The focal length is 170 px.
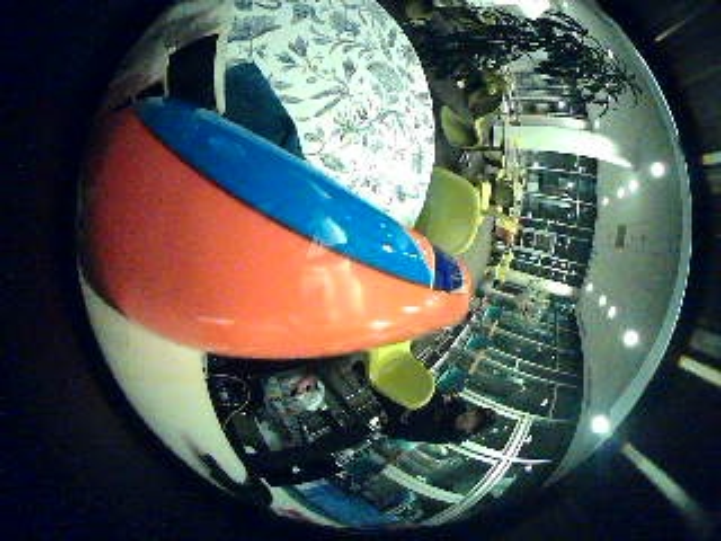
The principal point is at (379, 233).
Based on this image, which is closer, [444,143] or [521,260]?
[444,143]

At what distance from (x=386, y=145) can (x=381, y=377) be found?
166.1 centimetres

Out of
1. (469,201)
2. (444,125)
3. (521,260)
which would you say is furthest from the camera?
(521,260)

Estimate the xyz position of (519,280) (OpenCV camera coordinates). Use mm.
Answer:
(3763, 1504, 3782)

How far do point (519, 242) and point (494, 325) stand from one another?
2.569m

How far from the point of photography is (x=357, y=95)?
0.304 m

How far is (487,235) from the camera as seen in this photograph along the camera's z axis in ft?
12.571

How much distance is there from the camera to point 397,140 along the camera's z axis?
40.6 centimetres

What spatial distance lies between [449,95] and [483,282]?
14.779ft

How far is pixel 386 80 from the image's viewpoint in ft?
1.123

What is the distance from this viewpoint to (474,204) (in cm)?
73.2

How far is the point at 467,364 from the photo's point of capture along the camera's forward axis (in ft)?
7.920

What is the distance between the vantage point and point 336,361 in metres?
1.391

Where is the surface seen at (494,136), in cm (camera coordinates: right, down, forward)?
(250.5, -204.6, 311.8)

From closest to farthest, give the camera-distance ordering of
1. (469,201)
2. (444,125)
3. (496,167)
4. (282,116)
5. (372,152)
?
1. (282,116)
2. (372,152)
3. (469,201)
4. (444,125)
5. (496,167)

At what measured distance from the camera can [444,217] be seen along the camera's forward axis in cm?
80.1

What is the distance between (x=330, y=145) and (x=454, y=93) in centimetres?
302.2

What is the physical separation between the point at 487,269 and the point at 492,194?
8.659ft

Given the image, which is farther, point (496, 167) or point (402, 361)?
point (496, 167)

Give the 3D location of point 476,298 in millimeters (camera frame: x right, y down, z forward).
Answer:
(2350, 1831, 3771)

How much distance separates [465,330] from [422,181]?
12.024 feet

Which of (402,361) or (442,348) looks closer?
(402,361)

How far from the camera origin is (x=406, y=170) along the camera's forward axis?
448 millimetres
